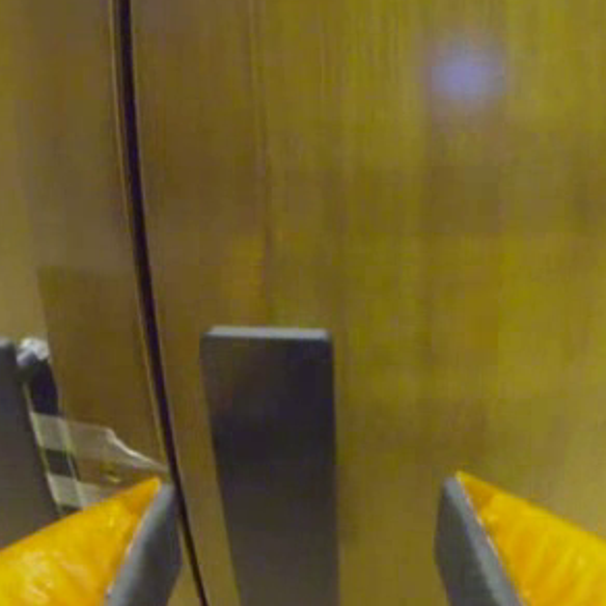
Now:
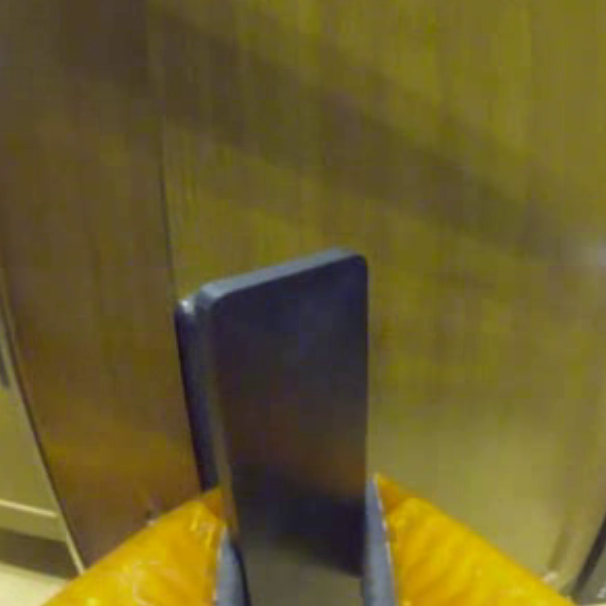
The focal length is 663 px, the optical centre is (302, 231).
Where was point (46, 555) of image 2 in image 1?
out of view
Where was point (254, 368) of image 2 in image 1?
moved
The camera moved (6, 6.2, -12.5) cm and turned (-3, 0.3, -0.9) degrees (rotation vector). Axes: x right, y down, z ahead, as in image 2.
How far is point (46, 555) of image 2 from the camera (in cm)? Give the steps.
Match in image 1: out of view, so can't triangulate
Depth by eye ~ 52.3 cm
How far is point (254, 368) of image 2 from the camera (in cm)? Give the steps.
Match in image 1: it moved, so can't triangulate
Depth by eye ~ 10.8 cm
